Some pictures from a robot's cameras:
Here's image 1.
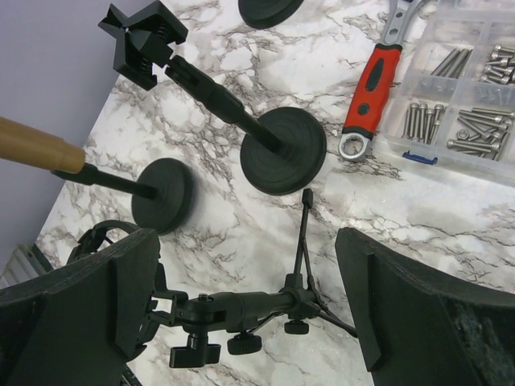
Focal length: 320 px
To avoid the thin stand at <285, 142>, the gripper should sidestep left.
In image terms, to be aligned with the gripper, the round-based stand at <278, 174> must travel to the left.
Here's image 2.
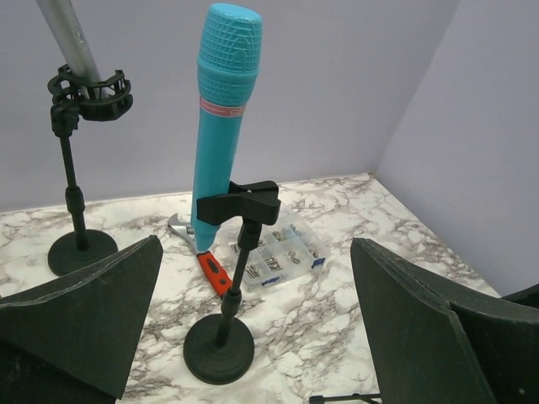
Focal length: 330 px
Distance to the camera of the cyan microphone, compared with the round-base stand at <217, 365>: closer.
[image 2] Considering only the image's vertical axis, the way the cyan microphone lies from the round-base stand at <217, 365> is up.
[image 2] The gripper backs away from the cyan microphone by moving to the right.
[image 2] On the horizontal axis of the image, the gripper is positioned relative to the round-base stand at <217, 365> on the right.
